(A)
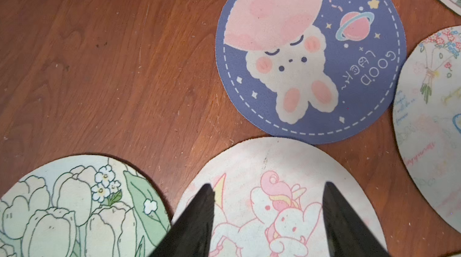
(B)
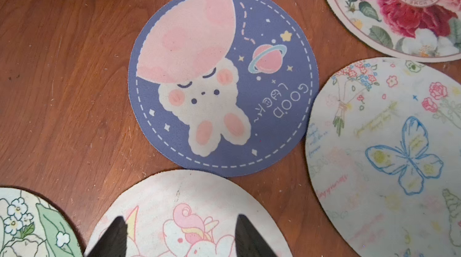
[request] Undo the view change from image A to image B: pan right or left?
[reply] Left.
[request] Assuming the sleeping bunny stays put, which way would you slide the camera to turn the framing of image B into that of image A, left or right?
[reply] Left.
